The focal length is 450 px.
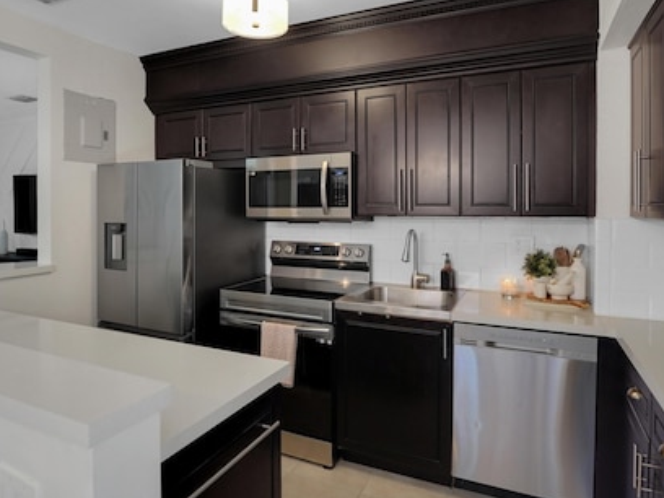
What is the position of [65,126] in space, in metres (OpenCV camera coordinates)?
(-1.70, -0.79, 2.76)

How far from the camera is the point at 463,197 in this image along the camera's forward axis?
253 cm

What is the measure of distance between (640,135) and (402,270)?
1525 millimetres

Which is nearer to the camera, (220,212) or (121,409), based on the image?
(121,409)

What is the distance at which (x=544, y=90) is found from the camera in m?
2.31

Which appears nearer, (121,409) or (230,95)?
(121,409)

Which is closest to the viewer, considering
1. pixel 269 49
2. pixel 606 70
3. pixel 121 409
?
pixel 121 409

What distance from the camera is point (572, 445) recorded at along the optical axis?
217cm

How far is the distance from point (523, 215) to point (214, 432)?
194 cm

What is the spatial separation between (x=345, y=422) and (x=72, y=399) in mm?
2073

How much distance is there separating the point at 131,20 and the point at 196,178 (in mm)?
1033

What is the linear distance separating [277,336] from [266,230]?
0.99 metres

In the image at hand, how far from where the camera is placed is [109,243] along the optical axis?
2.97 meters

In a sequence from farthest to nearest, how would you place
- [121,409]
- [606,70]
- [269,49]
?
[269,49] > [606,70] > [121,409]

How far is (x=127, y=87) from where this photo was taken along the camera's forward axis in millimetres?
3170

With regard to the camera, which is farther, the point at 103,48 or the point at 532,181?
the point at 103,48

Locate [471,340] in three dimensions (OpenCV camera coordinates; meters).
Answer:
(0.68, 0.44, 2.28)

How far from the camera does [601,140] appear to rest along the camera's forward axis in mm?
2204

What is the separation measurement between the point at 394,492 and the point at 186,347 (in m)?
1.53

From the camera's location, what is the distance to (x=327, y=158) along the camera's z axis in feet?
9.04

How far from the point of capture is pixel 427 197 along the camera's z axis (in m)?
2.61

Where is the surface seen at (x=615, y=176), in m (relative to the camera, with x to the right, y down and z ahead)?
(1.37, -0.36, 2.18)

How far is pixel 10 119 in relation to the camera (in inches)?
218
